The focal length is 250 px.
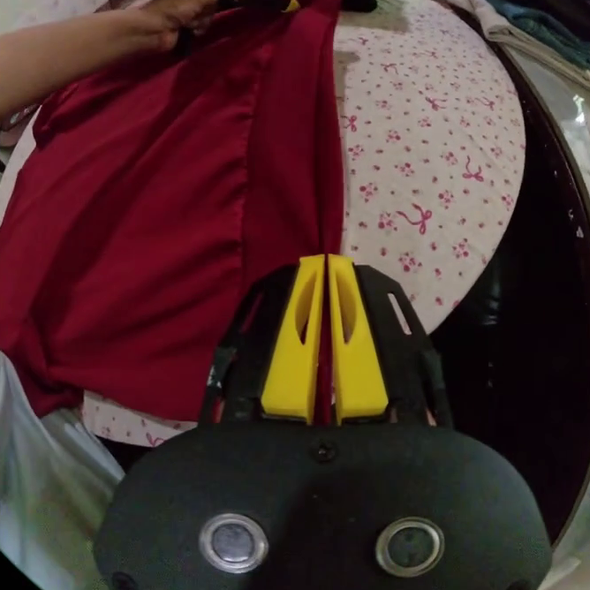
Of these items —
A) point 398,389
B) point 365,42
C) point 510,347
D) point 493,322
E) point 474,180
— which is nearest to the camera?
point 398,389

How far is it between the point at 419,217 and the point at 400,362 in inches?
6.74

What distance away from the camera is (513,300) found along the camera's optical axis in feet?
1.404

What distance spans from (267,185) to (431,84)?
0.887ft

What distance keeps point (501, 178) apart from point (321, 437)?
29.6 cm

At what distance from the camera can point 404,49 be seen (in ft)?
0.755

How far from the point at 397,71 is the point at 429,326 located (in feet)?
1.074

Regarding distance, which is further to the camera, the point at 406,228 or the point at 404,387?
the point at 406,228

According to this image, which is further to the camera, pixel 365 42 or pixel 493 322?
pixel 493 322

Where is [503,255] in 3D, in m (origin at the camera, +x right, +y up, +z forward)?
(0.529, 0.083, 0.482)

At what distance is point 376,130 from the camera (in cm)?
21.2

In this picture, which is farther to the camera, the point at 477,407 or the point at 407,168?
the point at 477,407

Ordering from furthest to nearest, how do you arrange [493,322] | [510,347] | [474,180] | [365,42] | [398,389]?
[493,322], [510,347], [365,42], [474,180], [398,389]

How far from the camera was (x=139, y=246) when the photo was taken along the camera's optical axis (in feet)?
0.701

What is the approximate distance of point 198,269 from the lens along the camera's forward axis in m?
0.207

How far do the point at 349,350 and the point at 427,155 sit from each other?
9.14 inches

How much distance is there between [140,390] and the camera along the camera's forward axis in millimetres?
198

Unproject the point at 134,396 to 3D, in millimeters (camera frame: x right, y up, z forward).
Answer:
(-150, -98, 198)

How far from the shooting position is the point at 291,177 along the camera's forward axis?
0.195m

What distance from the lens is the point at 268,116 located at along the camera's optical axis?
203 mm

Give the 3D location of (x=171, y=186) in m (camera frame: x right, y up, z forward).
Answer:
(-0.125, 0.103, 0.215)

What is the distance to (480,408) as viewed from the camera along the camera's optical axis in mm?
423

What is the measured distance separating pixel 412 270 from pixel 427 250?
0.078 ft
